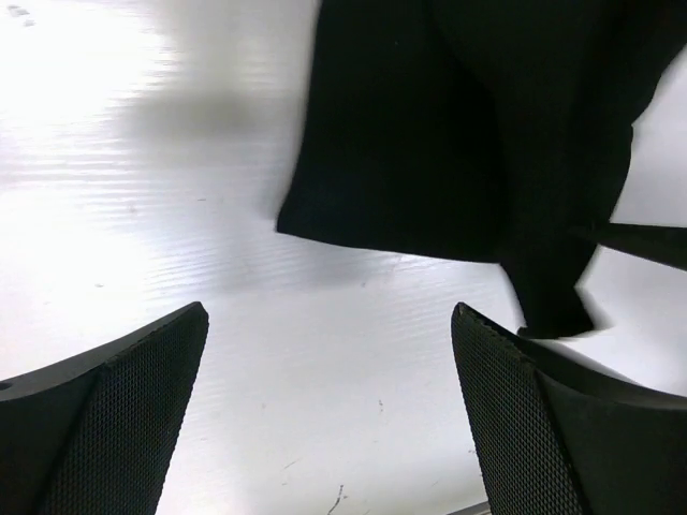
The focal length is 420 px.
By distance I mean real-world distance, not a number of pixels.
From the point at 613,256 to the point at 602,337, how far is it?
0.257 feet

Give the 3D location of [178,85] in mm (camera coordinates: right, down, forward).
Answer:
(-70, -75, 178)

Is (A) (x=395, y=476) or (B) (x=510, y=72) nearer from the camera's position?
(B) (x=510, y=72)

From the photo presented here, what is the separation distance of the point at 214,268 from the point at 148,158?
6.3cm

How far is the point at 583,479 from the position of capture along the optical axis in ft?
0.219

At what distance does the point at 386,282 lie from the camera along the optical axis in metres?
0.255

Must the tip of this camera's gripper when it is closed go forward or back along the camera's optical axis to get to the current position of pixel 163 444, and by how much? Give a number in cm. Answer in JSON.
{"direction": "back", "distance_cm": 3.7}

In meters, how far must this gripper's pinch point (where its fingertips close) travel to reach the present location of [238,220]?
0.086

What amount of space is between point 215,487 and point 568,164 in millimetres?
302

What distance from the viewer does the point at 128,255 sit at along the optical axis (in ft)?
0.669

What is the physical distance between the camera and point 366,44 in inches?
7.45

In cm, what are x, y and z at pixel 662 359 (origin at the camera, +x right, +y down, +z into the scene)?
(29.5, 9.1, 38.5)

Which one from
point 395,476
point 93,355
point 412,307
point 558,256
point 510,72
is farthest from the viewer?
point 395,476

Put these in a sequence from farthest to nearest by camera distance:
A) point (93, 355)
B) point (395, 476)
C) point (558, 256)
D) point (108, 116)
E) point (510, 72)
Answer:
point (395, 476), point (558, 256), point (510, 72), point (108, 116), point (93, 355)

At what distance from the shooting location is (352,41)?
18.8 centimetres

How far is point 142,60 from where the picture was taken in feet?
0.560

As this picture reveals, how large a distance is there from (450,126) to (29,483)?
8.16 inches

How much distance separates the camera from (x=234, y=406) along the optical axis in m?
0.264

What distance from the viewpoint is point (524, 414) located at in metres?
0.087

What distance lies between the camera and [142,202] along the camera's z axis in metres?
0.195

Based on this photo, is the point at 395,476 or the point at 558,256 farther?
the point at 395,476

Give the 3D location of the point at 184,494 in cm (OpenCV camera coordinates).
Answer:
(-10.9, 15.9, 28.6)

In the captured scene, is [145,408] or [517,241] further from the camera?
[517,241]

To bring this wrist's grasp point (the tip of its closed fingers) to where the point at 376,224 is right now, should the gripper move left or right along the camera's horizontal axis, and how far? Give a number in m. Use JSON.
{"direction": "right", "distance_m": 0.024}

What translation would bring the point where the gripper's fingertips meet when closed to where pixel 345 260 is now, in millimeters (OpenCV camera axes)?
(7, -17, 90)

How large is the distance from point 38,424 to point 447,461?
1.158 feet

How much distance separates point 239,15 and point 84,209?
10.9 cm
